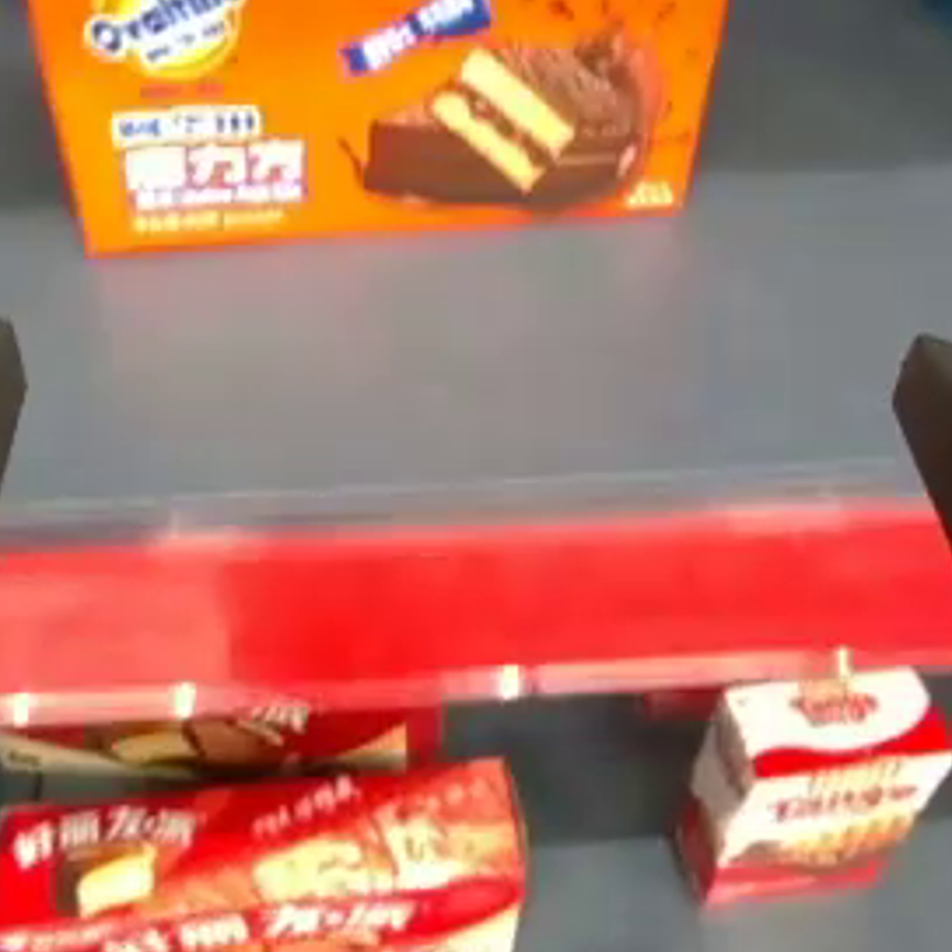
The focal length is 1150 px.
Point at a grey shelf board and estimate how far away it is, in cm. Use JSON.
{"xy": [638, 362], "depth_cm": 28.4}
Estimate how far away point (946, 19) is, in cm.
40.7
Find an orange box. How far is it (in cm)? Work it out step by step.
Pixel: (379, 29)
Edge pixels: (40, 53), (721, 15)
Apparent size = √((721 − 40)² + (53 − 15)²) = 682 px
True size ≈ 16.6 cm
Depth = focal length × true size / apparent size = 1150 × 16.6 / 682 = 28.0 cm
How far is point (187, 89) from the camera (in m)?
0.28
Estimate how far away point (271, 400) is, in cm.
27.7
